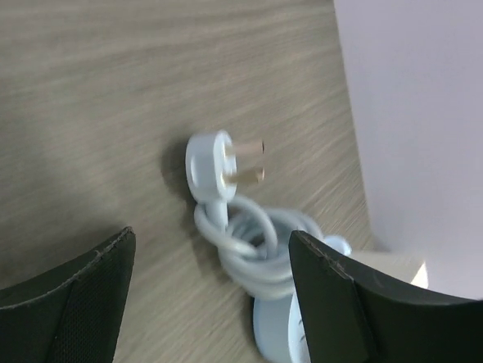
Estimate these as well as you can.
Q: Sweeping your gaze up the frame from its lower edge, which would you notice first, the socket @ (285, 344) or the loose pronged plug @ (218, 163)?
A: the socket
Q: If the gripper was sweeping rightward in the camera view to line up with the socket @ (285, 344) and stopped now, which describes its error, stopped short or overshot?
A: stopped short
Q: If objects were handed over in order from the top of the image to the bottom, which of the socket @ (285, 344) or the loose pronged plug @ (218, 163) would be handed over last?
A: the socket
